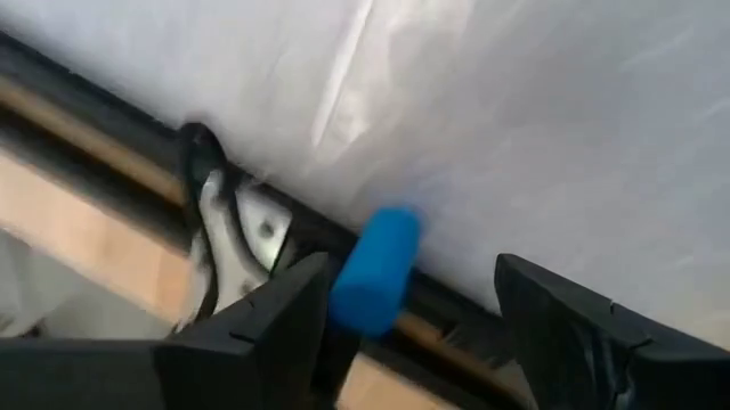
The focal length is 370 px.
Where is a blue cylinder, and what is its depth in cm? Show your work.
Pixel: (368, 289)
Opposite edges: (350, 255), (406, 283)
Apparent span = sqrt((406 - 350)^2 + (283 - 255)^2) = 63 px
Actual span ≈ 2.8 cm
Distance from the camera = focal length * actual span / apparent span = 370 * 2.8 / 63 = 16.4 cm
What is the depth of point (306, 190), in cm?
20.5
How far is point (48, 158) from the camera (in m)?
0.23
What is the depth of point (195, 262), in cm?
22.7
